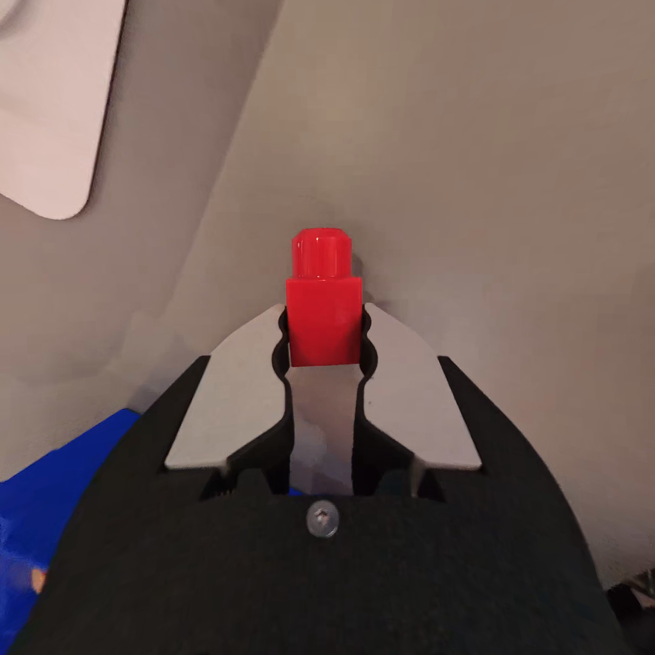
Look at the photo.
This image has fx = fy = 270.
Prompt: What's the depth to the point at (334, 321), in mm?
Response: 116 mm

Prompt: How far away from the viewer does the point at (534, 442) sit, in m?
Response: 0.191 m

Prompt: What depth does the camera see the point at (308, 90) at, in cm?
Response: 13.6 cm

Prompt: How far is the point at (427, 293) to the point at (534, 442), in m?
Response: 0.133 m

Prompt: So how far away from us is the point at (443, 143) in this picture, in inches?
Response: 5.4 in

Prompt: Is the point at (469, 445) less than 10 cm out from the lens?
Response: yes

